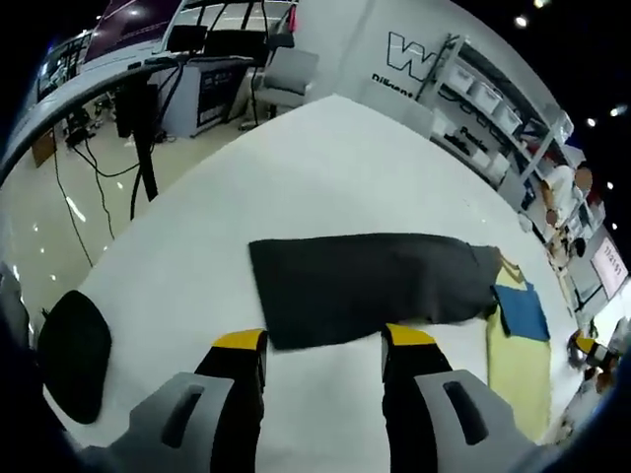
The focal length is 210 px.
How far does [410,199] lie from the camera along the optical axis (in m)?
0.317

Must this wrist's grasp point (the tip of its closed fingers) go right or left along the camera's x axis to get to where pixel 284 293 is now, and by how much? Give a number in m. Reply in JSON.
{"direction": "left", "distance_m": 0.024}

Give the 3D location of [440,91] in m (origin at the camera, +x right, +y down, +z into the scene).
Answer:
(1.449, -1.756, 1.762)

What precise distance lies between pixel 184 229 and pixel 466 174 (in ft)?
3.151

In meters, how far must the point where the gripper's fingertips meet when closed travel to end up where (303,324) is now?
0.020

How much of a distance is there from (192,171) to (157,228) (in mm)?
88

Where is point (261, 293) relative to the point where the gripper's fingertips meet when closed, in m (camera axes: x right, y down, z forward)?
(-0.040, -0.010, 0.018)

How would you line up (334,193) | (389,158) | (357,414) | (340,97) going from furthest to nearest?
(340,97) → (389,158) → (334,193) → (357,414)

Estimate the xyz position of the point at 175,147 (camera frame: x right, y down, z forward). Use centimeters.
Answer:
(-131.5, -80.5, 143.1)

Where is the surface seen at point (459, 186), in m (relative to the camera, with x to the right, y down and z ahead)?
(0.418, -0.148, 0.514)

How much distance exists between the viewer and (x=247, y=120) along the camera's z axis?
2029 mm

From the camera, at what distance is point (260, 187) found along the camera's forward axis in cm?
21.8

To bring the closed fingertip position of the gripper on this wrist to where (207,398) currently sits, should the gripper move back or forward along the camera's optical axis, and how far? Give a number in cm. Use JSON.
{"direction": "back", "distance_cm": 7.9}

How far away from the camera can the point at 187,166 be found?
133.4 centimetres

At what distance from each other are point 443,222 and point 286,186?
26.1cm

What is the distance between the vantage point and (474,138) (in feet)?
6.592

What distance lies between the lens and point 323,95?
198.3 cm

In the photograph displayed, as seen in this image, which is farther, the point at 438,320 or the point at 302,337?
the point at 438,320

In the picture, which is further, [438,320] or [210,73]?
[210,73]

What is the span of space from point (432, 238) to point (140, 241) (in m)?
0.327

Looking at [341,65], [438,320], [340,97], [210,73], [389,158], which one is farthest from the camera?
[341,65]

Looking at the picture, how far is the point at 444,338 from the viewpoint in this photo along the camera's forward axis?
16.3 centimetres

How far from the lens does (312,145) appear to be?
1.077 feet

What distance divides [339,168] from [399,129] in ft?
1.973

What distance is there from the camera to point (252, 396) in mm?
57

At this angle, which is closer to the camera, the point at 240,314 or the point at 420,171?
the point at 240,314
